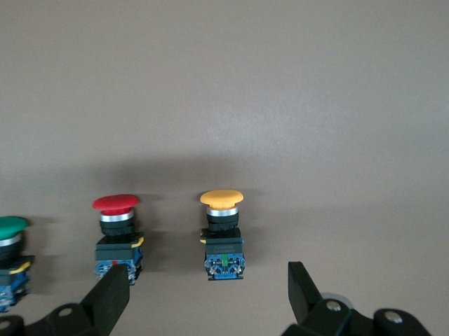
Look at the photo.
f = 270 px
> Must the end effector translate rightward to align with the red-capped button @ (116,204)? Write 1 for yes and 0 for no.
0
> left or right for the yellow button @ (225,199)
Right
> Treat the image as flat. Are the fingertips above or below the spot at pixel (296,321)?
Above
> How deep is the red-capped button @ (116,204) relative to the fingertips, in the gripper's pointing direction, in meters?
Approx. 0.080 m
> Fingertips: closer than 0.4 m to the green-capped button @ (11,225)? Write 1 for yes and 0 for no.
1
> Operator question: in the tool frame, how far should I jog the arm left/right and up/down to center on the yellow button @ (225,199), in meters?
Right 0.011 m, then up 0.023 m
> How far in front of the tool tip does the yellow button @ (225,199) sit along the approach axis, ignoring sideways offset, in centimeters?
Approx. 8.5 cm
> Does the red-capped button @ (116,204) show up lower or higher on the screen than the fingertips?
Higher
